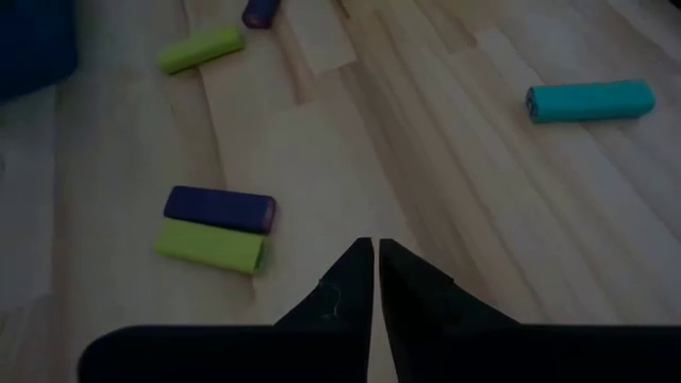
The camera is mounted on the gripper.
<question>If I nudge the yellow-green block near (x=214, y=246) horizontally to increase its separation from the gripper, does it move left or right?</question>
<answer>Left.</answer>
<question>Would nudging the camera rightward bring the teal oblong plastic block near (x=570, y=102) closer to the middle of the view?</question>
<answer>Yes.</answer>
<question>Is 'go left' good advice for getting the gripper to the teal oblong plastic block near (x=570, y=102), judging by the camera view?</question>
<answer>No.</answer>
<question>Would the right arm have the shorter reach to the yellow-green block near (x=214, y=246), if arms stood at the photo's left and right edges?</question>
<answer>No.</answer>
